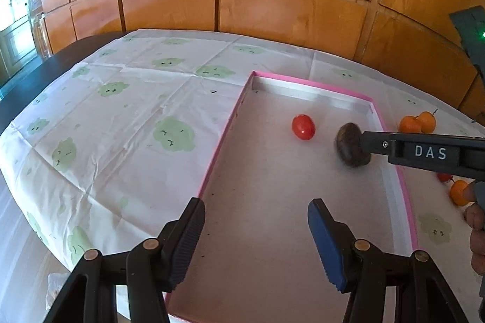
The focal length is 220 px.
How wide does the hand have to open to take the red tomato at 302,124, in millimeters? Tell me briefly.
Approximately 30 mm.
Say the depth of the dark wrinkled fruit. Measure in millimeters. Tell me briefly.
It's about 208 mm away.
